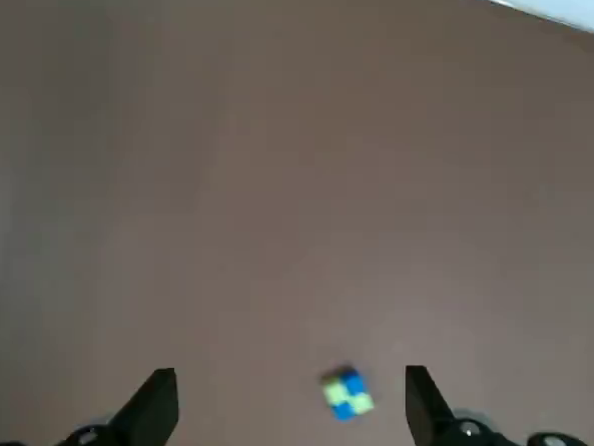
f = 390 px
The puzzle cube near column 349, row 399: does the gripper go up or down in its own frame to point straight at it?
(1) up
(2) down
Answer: 2
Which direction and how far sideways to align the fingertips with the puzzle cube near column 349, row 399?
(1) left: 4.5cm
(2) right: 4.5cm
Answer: 2
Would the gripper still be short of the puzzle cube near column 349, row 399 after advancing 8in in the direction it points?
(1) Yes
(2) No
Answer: 1
